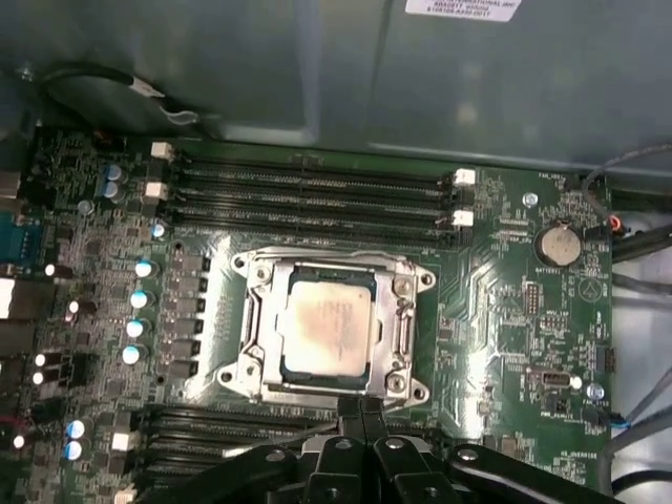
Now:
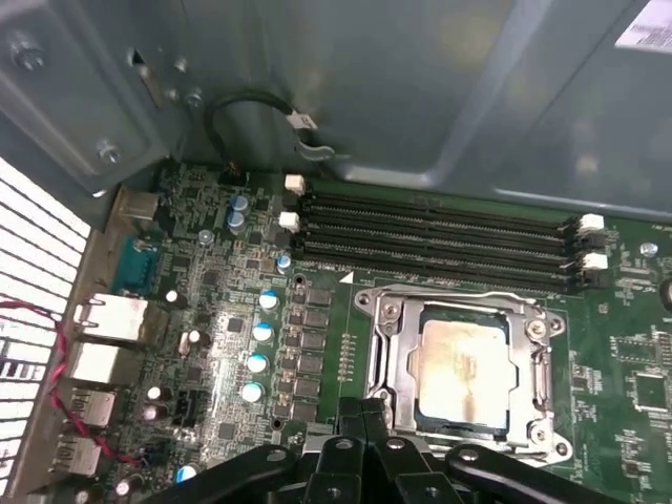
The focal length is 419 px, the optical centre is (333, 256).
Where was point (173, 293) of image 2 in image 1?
[51, 267]
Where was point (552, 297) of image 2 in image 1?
[427, 252]
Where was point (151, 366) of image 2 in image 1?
[43, 334]
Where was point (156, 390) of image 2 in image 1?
[42, 357]
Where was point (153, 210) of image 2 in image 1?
[16, 188]
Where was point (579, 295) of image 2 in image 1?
[453, 249]
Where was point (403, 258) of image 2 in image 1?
[279, 220]
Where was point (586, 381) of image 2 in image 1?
[451, 332]
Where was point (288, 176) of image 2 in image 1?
[154, 144]
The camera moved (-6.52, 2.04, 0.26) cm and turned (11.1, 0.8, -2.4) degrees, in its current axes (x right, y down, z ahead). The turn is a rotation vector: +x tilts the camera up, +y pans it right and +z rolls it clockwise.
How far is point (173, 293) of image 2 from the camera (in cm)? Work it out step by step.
In image 1: (51, 267)
Lens distortion: small
Corrected for the turn = (51, 267) rotated by (-11.1, -0.8, 2.4) degrees = (34, 338)
Shift in x = 34 - 173 = -139 px
Pixels from centre = 34 - 333 = -299 px
Depth = (focal length * move right - pixels from centre * move ahead) / shift = (419 * (-6.52) - (-299) * 0.26) / (-139) = (-2731.88 - (-77.74)) / (-139) = -2654.14 / (-139) = 19.1 cm
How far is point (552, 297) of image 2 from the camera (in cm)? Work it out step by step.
In image 1: (427, 252)
Lens distortion: small
Corrected for the turn = (427, 252) rotated by (-11.1, -0.8, 2.4) degrees = (421, 338)
Shift in x = 421 - 552 = -131 px
Pixels from centre = 421 - 333 = 88 px
Depth = (focal length * move right - pixels from centre * move ahead) / shift = (419 * (-6.52) - 88 * 0.26) / (-131) = (-2731.88 - 22.88) / (-131) = -2754.76 / (-131) = 21.0 cm
